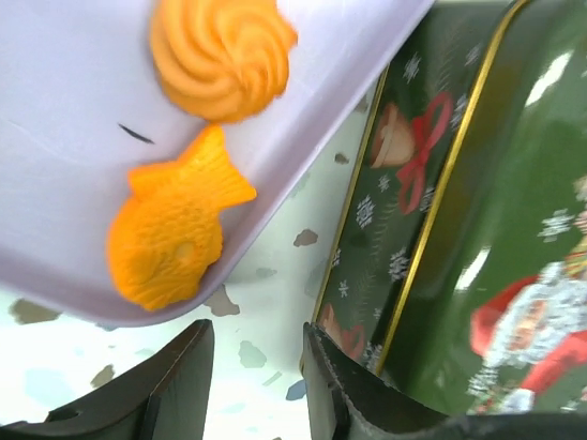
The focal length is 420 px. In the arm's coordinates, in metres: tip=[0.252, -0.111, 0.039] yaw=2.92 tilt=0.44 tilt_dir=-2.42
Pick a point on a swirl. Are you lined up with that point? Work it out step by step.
Swirl: pixel (220, 50)
Spot straight below the gripper: (242, 290)
Error right in the picture ≈ -0.007 m
Error up in the picture ≈ 0.089 m
Picture right, in the arm's axes = (cos(yaw), sin(yaw)) = (cos(2.92), sin(2.92)) = (-0.976, 0.220)
Picture up, in the arm's axes = (-sin(yaw), cos(yaw)) = (-0.220, -0.976)
Move = error right × picture right + error up × picture up = -0.007 × (-0.976, 0.220) + 0.089 × (-0.220, -0.976) = (-0.013, -0.088) m
Goal = tip + move = (0.252, -0.111) + (-0.013, -0.088) = (0.239, -0.199) m
Length of the move = √((-0.013)² + (-0.088)²) = 0.089 m
Lined up (within 0.02 m)? 0.089 ≥ 0.02, so no
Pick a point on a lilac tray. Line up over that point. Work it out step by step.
Lilac tray: pixel (48, 75)
Spot straight below the gripper: (242, 290)
Error right in the picture ≈ -0.052 m
Error up in the picture ≈ 0.082 m
Picture right, in the arm's axes = (cos(yaw), sin(yaw)) = (cos(2.92), sin(2.92)) = (-0.976, 0.220)
Picture up, in the arm's axes = (-sin(yaw), cos(yaw)) = (-0.220, -0.976)
Move = error right × picture right + error up × picture up = -0.052 × (-0.976, 0.220) + 0.082 × (-0.220, -0.976) = (0.033, -0.091) m
Goal = tip + move = (0.252, -0.111) + (0.033, -0.091) = (0.285, -0.202) m
Length of the move = √(0.033² + (-0.091)²) = 0.097 m
Already lined up (within 0.02 m)? 0.097 ≥ 0.02, so no
